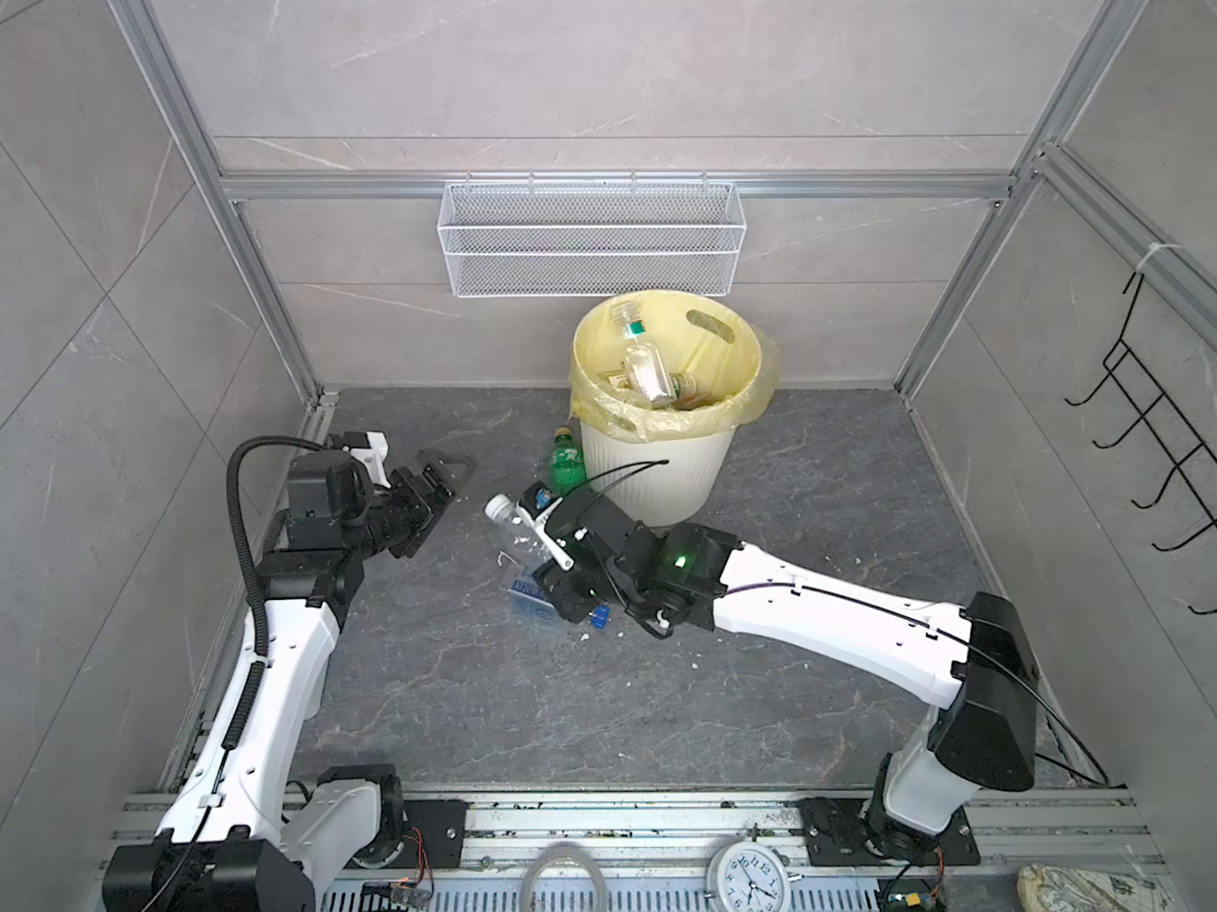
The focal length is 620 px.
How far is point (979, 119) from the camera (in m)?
0.88
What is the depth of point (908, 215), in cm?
99.3
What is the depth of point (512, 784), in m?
0.80
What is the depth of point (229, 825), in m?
0.40
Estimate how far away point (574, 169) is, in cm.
92.7
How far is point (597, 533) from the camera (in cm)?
54.7
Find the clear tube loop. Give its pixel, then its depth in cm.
(566, 849), 77.0 cm
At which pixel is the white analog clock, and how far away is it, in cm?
(750, 880), 68.8 cm
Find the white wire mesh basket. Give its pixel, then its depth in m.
(478, 242), 0.908 m
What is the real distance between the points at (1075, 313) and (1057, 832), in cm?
67.4
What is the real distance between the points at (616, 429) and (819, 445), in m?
0.52
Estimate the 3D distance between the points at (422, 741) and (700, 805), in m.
0.36
